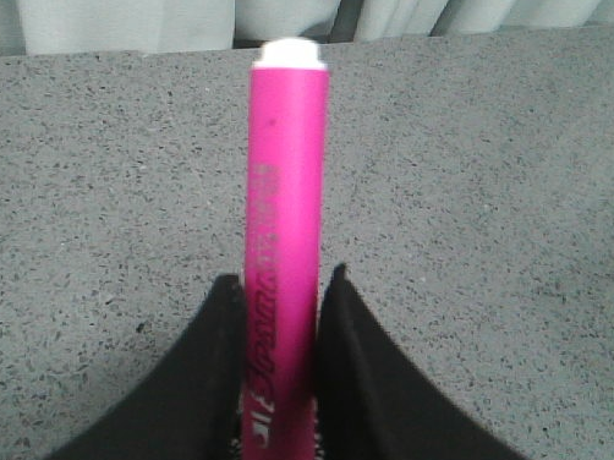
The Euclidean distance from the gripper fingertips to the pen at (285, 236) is 24 mm.
